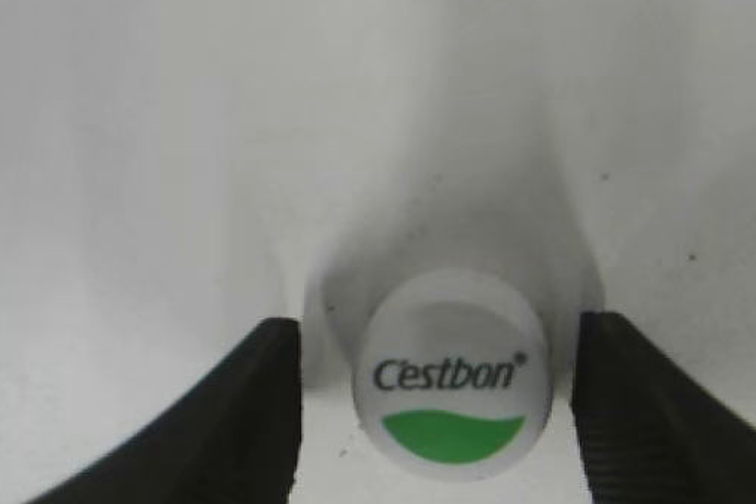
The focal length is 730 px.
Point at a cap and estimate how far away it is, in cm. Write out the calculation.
Position in the image: (448, 392)
Edges: (452, 269), (452, 477)
Span in the image = 477 − 269 = 208 px
True span ≈ 3.0 cm
Depth = focal length × true span ÷ span in the image = 730 × 3.0 ÷ 208 = 10.5 cm
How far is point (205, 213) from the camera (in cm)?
13.6
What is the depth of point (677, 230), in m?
0.13
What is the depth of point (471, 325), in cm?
10.0
